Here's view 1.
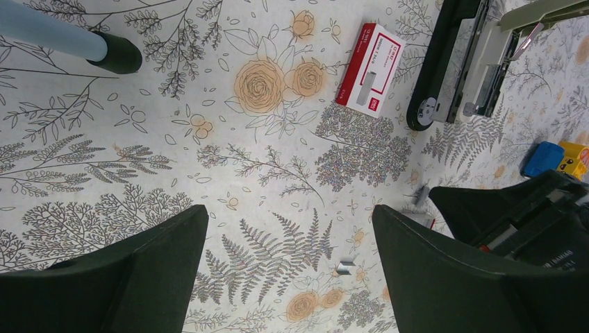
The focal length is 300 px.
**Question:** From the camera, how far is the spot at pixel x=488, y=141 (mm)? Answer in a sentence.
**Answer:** The camera is separated from the spot at pixel x=488, y=141 by 390 millimeters.

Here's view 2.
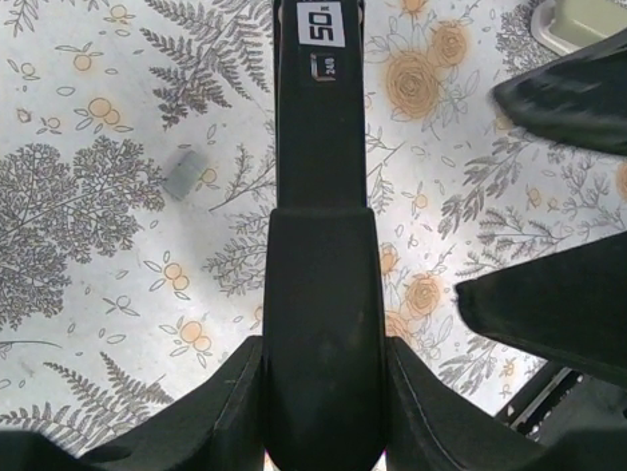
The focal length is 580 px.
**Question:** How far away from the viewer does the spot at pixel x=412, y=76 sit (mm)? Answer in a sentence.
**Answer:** The distance between the lens and the spot at pixel x=412, y=76 is 386 millimeters.

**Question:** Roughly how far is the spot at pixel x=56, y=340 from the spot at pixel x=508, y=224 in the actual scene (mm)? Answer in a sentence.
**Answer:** The straight-line distance between the spot at pixel x=56, y=340 and the spot at pixel x=508, y=224 is 308 millimeters.

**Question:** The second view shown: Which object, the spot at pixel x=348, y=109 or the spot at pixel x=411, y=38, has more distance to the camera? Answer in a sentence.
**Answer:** Of the spot at pixel x=348, y=109 and the spot at pixel x=411, y=38, the more distant from the viewpoint is the spot at pixel x=411, y=38.

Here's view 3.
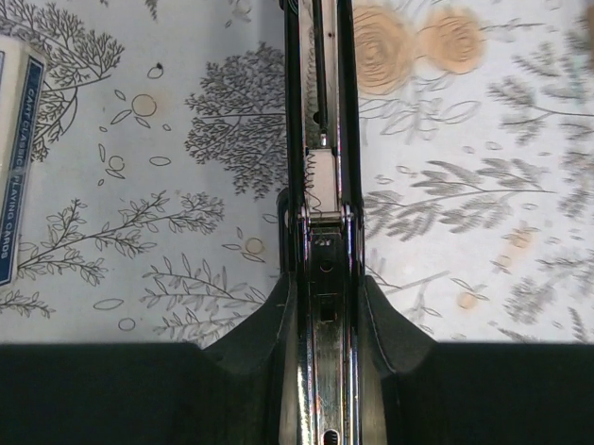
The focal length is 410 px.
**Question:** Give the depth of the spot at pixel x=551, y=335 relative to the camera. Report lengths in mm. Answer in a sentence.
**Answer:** Seen from the camera, the spot at pixel x=551, y=335 lies at a depth of 201 millimeters.

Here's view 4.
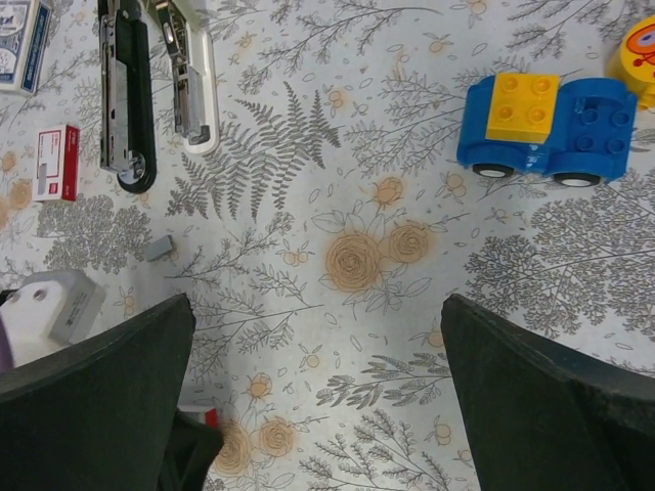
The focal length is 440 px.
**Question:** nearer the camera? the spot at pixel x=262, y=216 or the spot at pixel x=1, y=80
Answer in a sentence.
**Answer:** Depth-wise, of the spot at pixel x=262, y=216 and the spot at pixel x=1, y=80, the nearer is the spot at pixel x=262, y=216.

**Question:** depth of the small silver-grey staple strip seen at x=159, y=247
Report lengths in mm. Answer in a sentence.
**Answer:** The camera sees the small silver-grey staple strip seen at x=159, y=247 at a depth of 359 millimeters.

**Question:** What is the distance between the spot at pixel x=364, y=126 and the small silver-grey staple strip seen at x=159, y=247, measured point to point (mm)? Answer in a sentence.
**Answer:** Measured in 3D, the distance from the spot at pixel x=364, y=126 to the small silver-grey staple strip seen at x=159, y=247 is 190 millimeters.

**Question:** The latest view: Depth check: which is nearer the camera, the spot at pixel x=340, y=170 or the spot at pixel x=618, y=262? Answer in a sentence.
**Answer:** For the spot at pixel x=340, y=170 versus the spot at pixel x=618, y=262, closer to the camera is the spot at pixel x=618, y=262.

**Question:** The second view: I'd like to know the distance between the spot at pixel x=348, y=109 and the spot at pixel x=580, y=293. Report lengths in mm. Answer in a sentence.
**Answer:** Between the spot at pixel x=348, y=109 and the spot at pixel x=580, y=293, the distance is 80 millimeters.

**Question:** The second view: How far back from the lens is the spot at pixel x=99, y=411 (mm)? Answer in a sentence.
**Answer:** The camera sees the spot at pixel x=99, y=411 at a depth of 317 millimeters.

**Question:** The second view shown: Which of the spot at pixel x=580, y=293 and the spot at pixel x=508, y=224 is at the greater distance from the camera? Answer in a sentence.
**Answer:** Depth comparison of the spot at pixel x=580, y=293 and the spot at pixel x=508, y=224: the farther is the spot at pixel x=508, y=224.

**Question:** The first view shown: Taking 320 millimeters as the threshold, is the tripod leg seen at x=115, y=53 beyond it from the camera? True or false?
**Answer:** false

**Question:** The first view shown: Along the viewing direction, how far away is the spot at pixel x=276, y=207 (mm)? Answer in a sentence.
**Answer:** Measured from the camera, the spot at pixel x=276, y=207 is 265 millimeters away.

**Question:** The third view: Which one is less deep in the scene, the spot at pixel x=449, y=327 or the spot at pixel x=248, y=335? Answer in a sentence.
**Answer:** Weighing the spot at pixel x=449, y=327 against the spot at pixel x=248, y=335 for camera distance, the nearer is the spot at pixel x=248, y=335.

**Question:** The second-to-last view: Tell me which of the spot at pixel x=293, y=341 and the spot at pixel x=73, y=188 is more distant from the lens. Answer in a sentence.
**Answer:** For the spot at pixel x=293, y=341 versus the spot at pixel x=73, y=188, the deeper object is the spot at pixel x=73, y=188.

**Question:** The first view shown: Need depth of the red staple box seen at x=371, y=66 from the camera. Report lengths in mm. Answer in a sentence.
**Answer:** Measured from the camera, the red staple box seen at x=371, y=66 is 242 millimeters away.

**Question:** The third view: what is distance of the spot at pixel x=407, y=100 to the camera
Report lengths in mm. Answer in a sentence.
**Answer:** Along the camera's viewing axis, the spot at pixel x=407, y=100 is 181 millimeters out.

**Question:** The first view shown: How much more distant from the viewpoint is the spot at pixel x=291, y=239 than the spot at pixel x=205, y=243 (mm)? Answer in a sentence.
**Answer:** The depth of the spot at pixel x=291, y=239 exceeds that of the spot at pixel x=205, y=243 by 42 millimeters.

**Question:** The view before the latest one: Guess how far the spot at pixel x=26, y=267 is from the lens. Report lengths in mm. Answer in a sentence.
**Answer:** The z-distance from the camera to the spot at pixel x=26, y=267 is 172 millimeters.

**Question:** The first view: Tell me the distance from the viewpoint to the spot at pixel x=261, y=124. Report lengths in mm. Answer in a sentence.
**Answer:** Seen from the camera, the spot at pixel x=261, y=124 lies at a depth of 231 millimeters.

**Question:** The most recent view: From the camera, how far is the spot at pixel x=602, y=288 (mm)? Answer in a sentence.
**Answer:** The camera is separated from the spot at pixel x=602, y=288 by 272 millimeters.

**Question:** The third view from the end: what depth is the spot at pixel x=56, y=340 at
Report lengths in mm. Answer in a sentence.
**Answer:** The distance from the camera to the spot at pixel x=56, y=340 is 309 millimeters.

